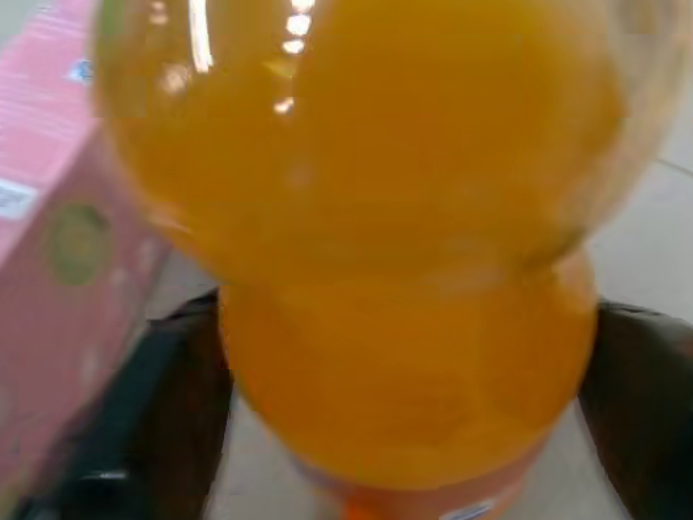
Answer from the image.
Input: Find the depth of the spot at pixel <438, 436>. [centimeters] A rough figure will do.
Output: 7
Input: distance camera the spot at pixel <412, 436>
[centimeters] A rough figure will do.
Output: 7
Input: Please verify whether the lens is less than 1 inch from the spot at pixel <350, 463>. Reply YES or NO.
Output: NO
